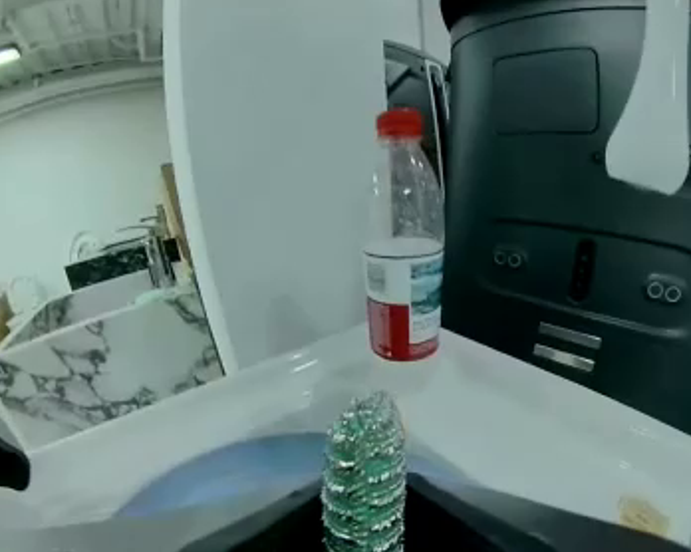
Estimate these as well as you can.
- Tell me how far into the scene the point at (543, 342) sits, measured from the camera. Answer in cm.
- 41.9cm
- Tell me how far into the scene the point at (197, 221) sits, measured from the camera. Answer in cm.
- 29.0cm
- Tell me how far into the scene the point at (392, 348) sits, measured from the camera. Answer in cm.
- 24.1cm
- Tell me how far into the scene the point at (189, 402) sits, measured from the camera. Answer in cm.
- 24.9cm
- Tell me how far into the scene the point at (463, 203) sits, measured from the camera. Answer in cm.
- 49.8cm
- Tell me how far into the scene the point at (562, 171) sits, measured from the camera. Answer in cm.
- 35.5cm
